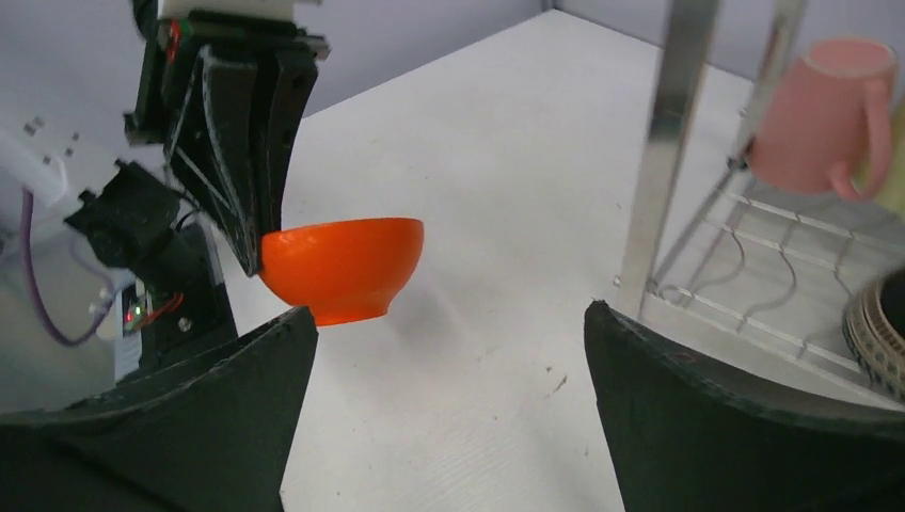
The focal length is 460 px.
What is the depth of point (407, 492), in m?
0.336
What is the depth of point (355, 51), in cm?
79.7
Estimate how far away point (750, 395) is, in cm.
7.5
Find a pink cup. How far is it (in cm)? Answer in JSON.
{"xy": [822, 117], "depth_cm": 34.7}
